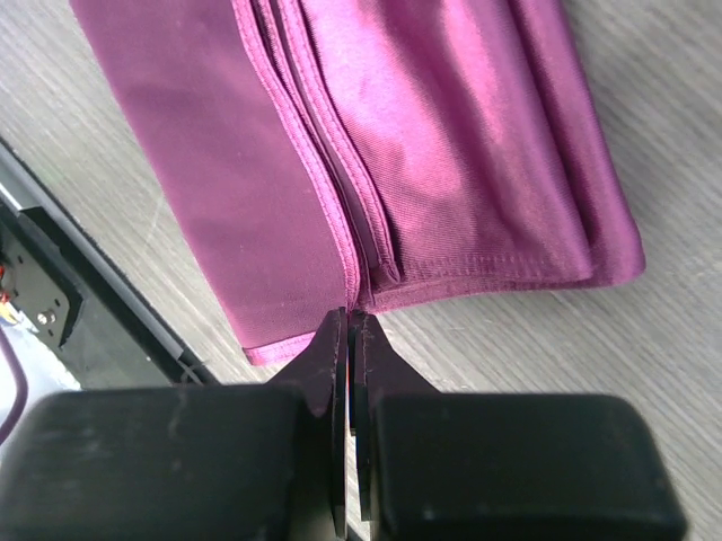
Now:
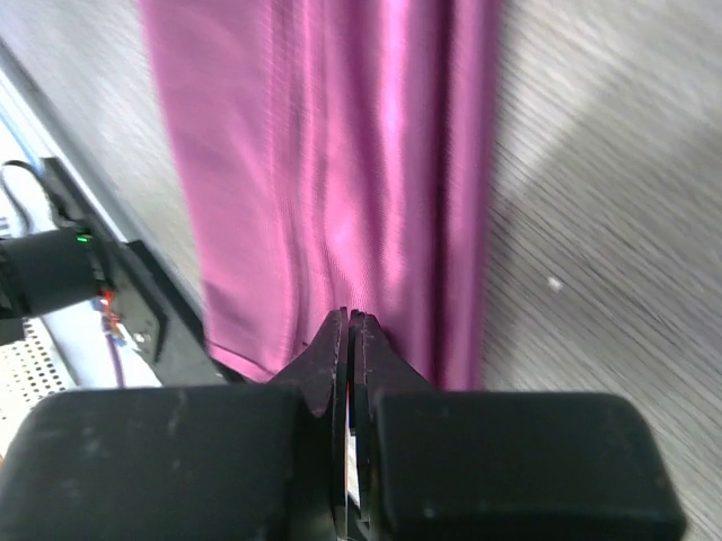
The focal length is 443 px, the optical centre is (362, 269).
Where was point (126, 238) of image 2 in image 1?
[22, 205]
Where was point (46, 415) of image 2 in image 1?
on the gripper
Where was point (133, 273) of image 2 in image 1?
[33, 246]
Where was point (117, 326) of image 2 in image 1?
[6, 304]
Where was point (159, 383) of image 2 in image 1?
[65, 368]
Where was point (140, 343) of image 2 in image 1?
[41, 323]
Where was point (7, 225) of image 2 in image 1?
out of view
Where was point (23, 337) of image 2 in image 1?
out of view
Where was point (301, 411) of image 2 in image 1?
on the gripper
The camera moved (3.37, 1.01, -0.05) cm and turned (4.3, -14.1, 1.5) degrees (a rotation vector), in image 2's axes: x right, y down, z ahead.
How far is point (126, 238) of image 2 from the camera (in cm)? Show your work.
Match in image 1: (22, 205)
Lens distortion: small
Corrected for the turn = (22, 205) rotated by (-4.3, 14.1, -1.5) degrees = (171, 251)
Disparity in x = 171 - 126 = 45 px
Pixels from centre = 171 - 362 = -191 px
Depth = (focal length * move right - pixels from centre * move ahead) / disparity = (443 * 3.37 - (-191) * (-0.05)) / 45 = (1492.91 - 9.55) / 45 = 1483.36 / 45 = 33.0 cm
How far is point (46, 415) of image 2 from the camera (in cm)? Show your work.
Match in image 1: it moves with the camera, so can't triangulate
Depth: about 3.3 cm
